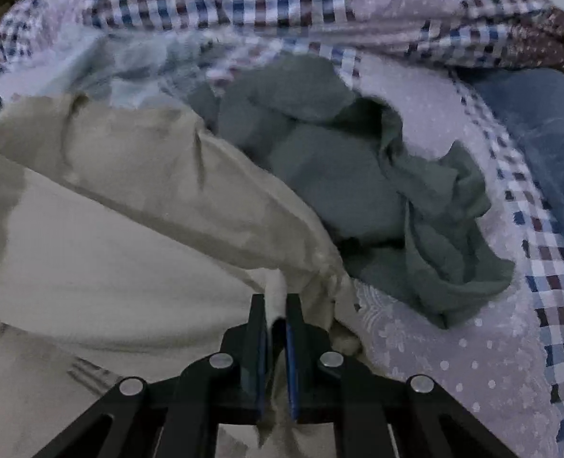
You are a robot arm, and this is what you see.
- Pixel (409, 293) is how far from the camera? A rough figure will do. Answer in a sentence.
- The distance between the lens and pixel (409, 293) is 23 centimeters.
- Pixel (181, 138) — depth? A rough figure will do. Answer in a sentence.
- The estimated depth of pixel (181, 138) from the camera is 25 centimeters.
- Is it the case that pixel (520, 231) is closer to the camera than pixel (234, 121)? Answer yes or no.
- no
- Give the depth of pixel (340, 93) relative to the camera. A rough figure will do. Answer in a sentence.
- Pixel (340, 93) sits 25 centimeters from the camera.
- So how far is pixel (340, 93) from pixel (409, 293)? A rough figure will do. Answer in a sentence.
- The estimated distance from pixel (409, 293) to pixel (340, 93) is 19 centimeters.
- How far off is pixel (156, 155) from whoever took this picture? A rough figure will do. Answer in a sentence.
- The distance between the lens and pixel (156, 155) is 25 centimeters.
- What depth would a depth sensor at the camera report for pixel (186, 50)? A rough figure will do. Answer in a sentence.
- Seen from the camera, pixel (186, 50) lies at a depth of 37 centimeters.
